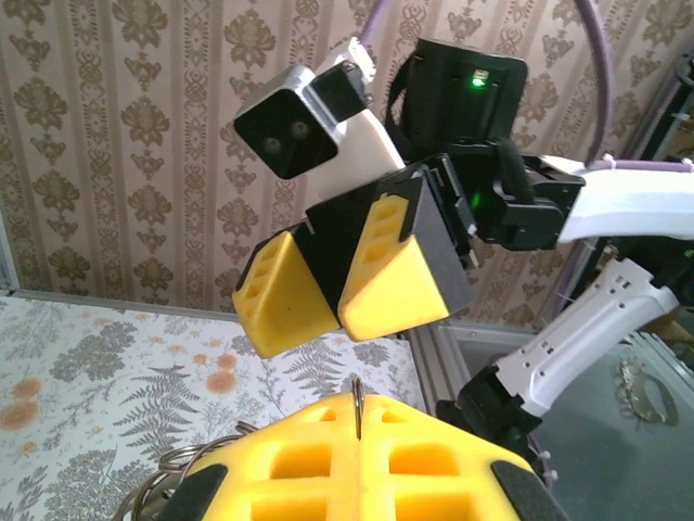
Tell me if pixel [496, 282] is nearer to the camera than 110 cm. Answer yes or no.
yes

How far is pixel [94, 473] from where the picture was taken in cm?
46.6 cm

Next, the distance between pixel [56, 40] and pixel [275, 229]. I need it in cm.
39.0 cm

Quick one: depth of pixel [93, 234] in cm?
70.5 cm

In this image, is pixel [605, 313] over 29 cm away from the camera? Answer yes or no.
yes

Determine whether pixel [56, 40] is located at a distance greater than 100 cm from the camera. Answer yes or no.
no

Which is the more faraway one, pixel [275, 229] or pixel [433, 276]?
pixel [275, 229]

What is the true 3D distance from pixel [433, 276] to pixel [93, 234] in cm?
72.2 cm

